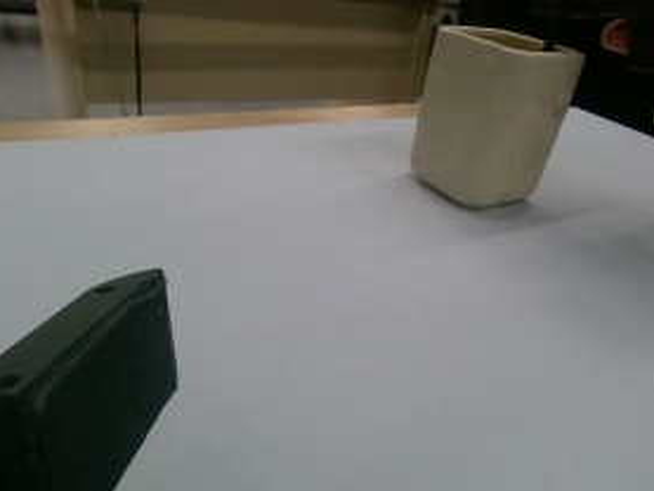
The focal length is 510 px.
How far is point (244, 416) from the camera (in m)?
0.187
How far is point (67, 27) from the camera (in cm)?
131.3
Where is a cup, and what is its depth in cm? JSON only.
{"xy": [501, 83], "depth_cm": 31.5}
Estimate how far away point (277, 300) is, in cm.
24.6
